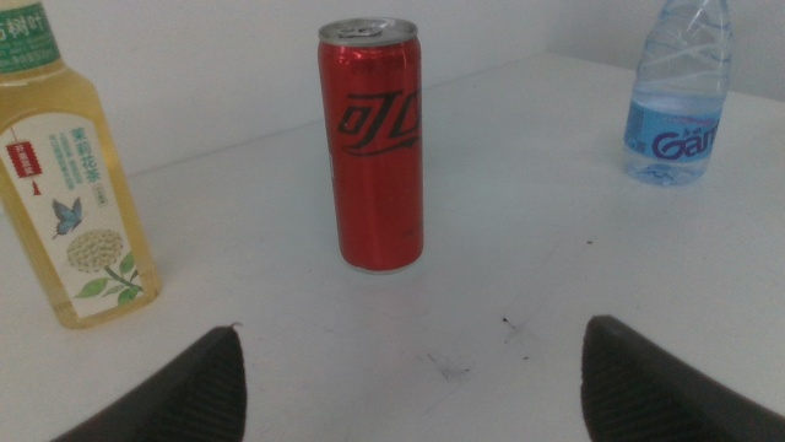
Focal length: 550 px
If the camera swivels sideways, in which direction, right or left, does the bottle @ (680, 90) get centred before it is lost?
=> right
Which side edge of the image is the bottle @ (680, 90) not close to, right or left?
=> left
